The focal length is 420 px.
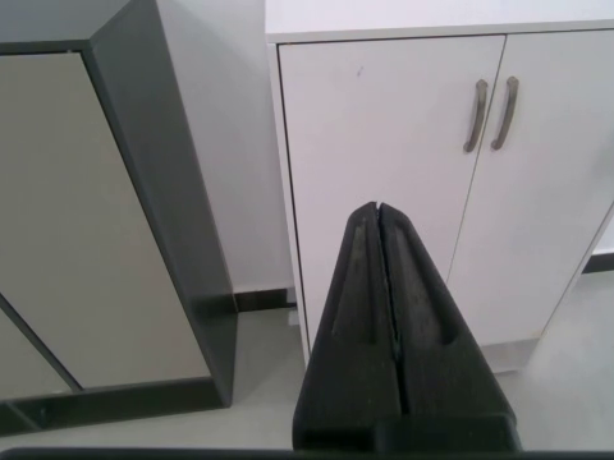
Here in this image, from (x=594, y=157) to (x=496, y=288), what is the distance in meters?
0.302

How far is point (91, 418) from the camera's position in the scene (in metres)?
0.951

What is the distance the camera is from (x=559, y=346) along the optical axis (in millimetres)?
1010

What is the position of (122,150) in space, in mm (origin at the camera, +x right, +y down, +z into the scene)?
(-222, -97, 527)

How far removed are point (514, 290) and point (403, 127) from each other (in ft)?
1.514

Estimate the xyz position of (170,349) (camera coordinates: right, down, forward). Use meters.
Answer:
(-0.251, 0.223, 0.799)

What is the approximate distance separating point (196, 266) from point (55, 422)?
51.3cm

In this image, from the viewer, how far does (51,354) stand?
0.773 meters

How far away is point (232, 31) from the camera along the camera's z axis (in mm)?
720

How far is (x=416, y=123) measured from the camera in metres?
0.537

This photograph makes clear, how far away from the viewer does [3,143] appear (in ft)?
1.659

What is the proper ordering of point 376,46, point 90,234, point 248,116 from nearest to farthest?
1. point 376,46
2. point 90,234
3. point 248,116

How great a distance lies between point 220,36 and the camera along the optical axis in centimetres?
72.4

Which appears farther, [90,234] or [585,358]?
[585,358]

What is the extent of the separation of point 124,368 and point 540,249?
0.809m

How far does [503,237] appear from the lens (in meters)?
0.693

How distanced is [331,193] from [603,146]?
0.407 metres

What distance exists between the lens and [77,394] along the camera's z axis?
2.821 feet

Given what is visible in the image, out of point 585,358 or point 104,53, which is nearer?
point 104,53

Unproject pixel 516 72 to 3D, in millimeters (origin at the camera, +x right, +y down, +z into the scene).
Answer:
(259, -196, 497)

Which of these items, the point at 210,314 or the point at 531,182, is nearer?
the point at 531,182

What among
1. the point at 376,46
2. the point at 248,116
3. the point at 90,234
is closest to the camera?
the point at 376,46

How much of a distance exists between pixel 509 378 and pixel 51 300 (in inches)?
37.78
